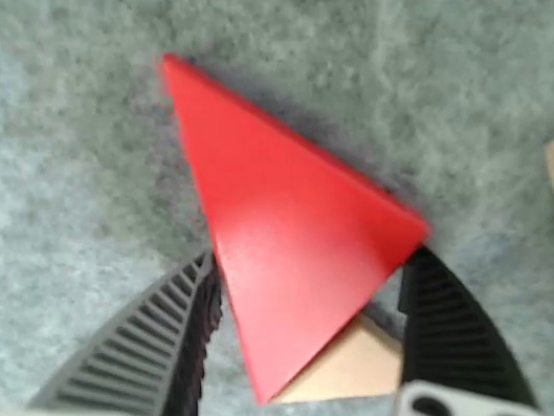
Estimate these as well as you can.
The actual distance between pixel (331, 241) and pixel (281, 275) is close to 1.4 cm.
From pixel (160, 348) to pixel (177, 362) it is 0.5 cm.
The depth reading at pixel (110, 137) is 10.6 cm.
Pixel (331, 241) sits 10.8 cm from the camera.
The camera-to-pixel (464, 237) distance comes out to 12.1 cm.
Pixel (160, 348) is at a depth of 9.1 cm.
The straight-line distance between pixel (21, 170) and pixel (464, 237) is 10.8 cm.
